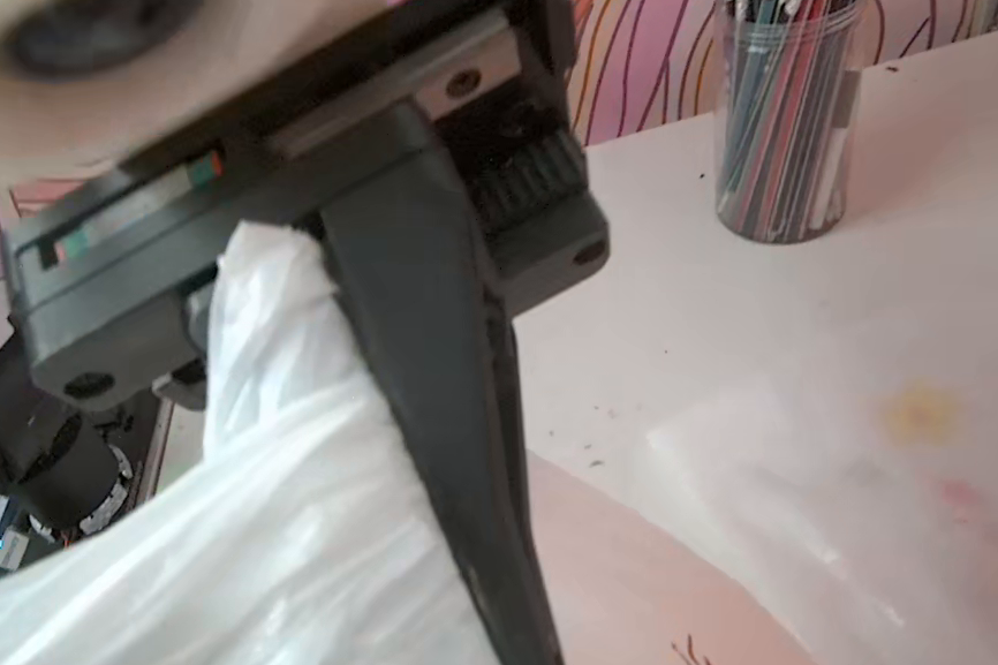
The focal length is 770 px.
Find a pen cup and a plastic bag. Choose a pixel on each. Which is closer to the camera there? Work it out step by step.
Pen cup: pixel (787, 81), depth ≈ 46.0 cm
Plastic bag: pixel (257, 637), depth ≈ 10.6 cm
Depths: 10.6 < 46.0
Closer to the camera: plastic bag
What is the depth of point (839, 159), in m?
0.498
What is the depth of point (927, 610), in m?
0.355
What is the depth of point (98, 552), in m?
0.105
